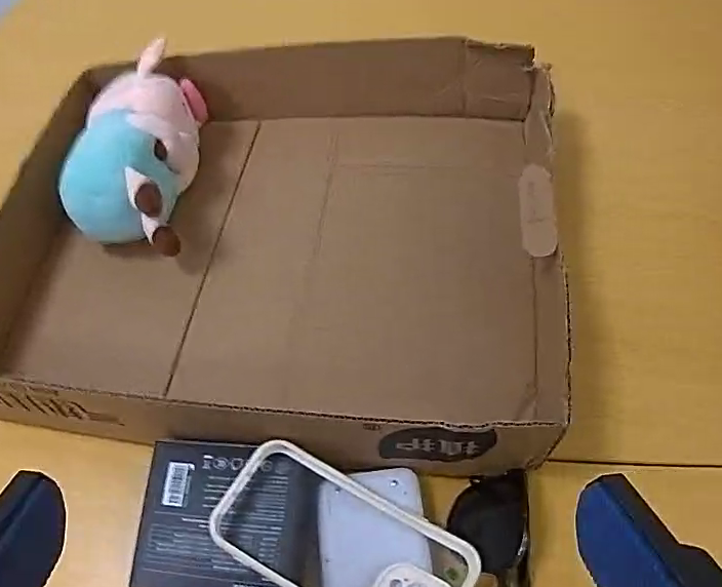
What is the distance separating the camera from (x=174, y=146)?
0.501 metres

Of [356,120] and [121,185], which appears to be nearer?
[121,185]

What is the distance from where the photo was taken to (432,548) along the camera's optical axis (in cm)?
36.1

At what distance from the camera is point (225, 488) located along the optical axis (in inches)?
14.42

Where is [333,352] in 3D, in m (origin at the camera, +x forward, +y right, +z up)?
(0.452, -0.019, -0.042)

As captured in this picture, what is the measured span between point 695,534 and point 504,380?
0.173 meters

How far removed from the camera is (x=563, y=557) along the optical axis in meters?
0.358

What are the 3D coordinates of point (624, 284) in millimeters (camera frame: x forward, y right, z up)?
(465, 206, 7)

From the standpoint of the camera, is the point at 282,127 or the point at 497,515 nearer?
the point at 497,515

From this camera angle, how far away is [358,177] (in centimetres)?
54.4

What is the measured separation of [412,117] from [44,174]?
0.349 metres

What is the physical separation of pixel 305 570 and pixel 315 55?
428 millimetres

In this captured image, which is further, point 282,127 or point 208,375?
point 282,127

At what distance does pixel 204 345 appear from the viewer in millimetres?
467

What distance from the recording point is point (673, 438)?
0.391m

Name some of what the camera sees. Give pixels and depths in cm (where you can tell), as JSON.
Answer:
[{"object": "clear phone case", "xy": [347, 547]}, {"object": "pink-and-blue pig plush", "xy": [129, 170], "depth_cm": 45.6}, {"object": "black box", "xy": [187, 530], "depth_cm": 35.3}, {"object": "open cardboard box", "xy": [247, 408]}]

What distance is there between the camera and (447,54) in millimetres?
530

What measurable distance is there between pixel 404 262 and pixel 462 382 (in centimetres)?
11.0
